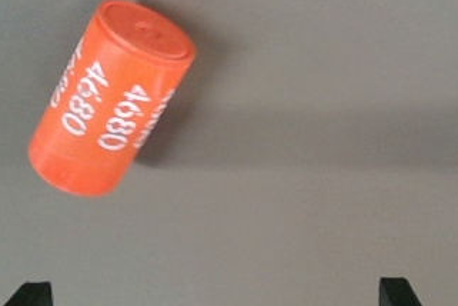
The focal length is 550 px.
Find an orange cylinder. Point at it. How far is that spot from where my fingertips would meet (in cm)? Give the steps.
Where the fingertips would meet: at (219, 293), depth: about 16.4 cm
Orange cylinder: at (130, 59), depth: about 21.9 cm
Ahead = object depth - fingertip depth = 21.9 - 16.4 = 5.5 cm
Right of the fingertips: about -3.9 cm
Down from the fingertips: about -7.2 cm
Total distance = sqrt(ahead^2 + right^2 + down^2) = sqrt(5.5^2 + (-3.9)^2 + (-7.2)^2) = 9.9 cm
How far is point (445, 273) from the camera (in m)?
0.297
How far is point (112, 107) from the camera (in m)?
0.228
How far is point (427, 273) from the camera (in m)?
0.298
